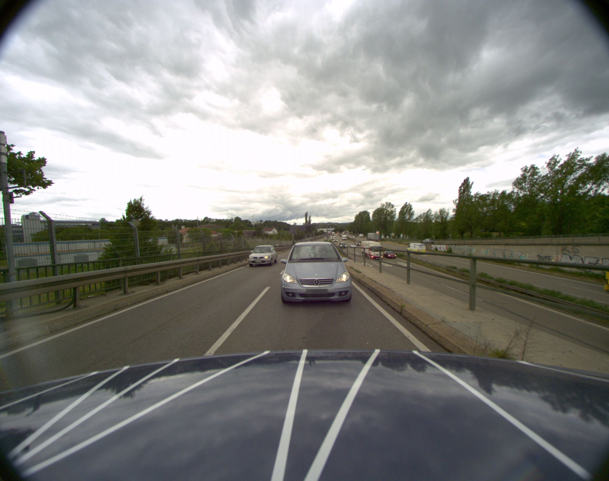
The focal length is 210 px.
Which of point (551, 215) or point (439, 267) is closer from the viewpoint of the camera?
point (439, 267)

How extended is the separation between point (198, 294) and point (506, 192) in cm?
6882

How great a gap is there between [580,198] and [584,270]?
2232cm

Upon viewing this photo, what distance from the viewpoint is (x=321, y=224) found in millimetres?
69240

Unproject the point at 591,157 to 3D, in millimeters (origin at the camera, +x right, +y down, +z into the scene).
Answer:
(50252, -15058, 37599)

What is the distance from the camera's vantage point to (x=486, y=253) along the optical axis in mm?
41905

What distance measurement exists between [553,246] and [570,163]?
21.5 metres

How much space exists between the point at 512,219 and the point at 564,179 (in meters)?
9.58

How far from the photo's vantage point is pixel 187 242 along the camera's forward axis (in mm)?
11010

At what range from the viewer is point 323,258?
6390mm

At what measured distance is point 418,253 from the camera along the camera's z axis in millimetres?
53593

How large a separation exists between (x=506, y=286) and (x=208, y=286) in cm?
2708

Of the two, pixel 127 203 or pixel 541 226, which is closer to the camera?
pixel 127 203

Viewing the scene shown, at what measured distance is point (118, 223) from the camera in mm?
10226

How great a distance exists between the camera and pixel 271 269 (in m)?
13.6

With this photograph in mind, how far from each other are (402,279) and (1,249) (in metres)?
29.4

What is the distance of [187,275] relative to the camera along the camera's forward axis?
1044 centimetres

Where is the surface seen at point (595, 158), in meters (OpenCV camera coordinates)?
(50.90, -14.77, 37.55)

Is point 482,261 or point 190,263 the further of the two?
point 482,261

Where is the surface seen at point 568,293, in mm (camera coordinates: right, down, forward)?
(25244, 4870, 20567)

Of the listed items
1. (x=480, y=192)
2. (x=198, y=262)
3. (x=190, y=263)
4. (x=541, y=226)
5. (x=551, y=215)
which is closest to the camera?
(x=190, y=263)

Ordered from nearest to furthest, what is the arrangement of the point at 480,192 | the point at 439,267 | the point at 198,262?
the point at 198,262, the point at 439,267, the point at 480,192

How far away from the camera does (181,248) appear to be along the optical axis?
1040cm
